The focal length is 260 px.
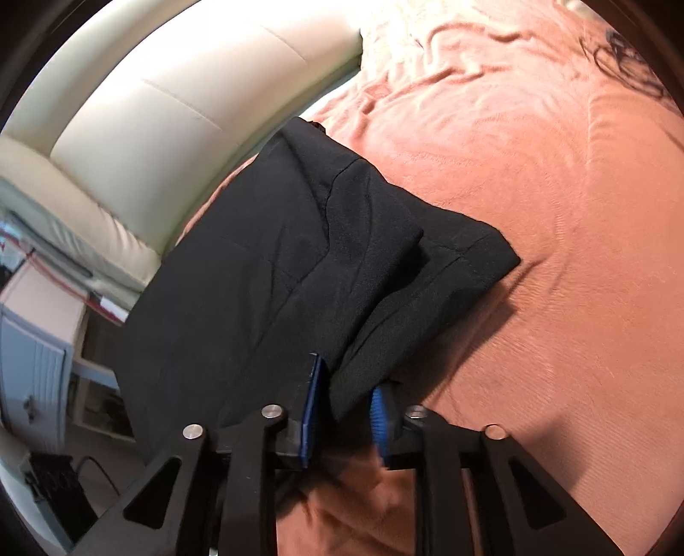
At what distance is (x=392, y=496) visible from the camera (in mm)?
92

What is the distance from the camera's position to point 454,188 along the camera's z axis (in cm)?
15.1

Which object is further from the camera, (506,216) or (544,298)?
(506,216)

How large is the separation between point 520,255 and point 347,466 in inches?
5.36

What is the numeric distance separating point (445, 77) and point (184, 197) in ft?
1.538

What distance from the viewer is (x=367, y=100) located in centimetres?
26.9

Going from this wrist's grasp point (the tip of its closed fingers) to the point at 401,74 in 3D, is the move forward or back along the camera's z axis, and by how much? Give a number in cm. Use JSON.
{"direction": "forward", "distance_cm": 14.2}

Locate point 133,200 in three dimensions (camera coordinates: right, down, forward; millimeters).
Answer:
(-378, -166, 334)

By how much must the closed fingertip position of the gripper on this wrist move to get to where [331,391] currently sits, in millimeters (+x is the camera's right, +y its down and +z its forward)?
(-7, 2, -31)

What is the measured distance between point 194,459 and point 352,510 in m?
0.085

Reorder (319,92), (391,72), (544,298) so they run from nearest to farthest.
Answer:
1. (544,298)
2. (391,72)
3. (319,92)

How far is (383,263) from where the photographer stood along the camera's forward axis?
109 mm

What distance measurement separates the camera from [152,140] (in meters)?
0.308

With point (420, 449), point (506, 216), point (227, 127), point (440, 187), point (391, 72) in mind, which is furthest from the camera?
point (227, 127)

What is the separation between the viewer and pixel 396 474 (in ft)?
0.321

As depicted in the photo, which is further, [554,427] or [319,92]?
[319,92]

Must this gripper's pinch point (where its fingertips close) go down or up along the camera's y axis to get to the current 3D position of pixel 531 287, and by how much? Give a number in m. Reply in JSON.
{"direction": "up", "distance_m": 0.040}

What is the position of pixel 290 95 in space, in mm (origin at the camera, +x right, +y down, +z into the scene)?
(-113, -406, 422)

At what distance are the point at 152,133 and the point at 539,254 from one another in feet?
1.775

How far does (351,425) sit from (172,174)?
19.12 inches

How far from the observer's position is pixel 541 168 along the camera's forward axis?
0.122m

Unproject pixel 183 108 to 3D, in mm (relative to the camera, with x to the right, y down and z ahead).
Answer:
(-287, -325, 312)

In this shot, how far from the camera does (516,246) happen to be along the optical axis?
114 millimetres

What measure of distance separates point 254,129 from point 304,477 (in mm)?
542

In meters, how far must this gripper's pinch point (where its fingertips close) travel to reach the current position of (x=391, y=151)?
0.179

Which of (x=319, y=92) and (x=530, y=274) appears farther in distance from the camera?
(x=319, y=92)

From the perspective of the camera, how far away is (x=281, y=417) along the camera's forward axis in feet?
0.239
